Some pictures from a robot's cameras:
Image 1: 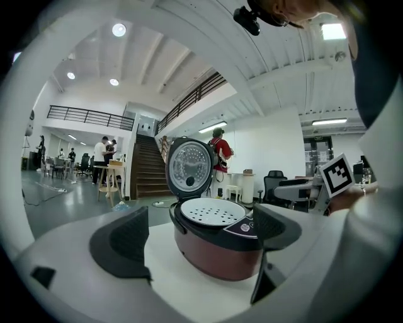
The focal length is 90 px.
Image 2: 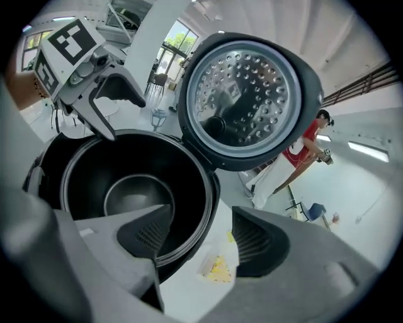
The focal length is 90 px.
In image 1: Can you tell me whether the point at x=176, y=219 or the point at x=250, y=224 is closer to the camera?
The point at x=250, y=224.
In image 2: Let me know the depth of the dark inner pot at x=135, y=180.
0.18 meters.
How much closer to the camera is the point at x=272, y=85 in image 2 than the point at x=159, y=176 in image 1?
2.90 meters.
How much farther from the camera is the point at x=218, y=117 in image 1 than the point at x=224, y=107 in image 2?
2.85 meters.
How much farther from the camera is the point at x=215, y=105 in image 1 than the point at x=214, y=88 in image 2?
1.92 meters.
